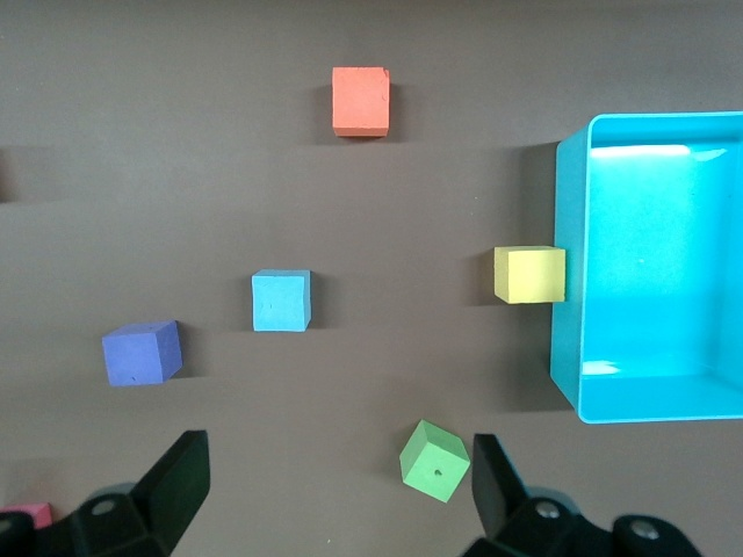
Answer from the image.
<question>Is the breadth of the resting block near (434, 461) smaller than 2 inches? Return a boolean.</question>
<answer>false</answer>
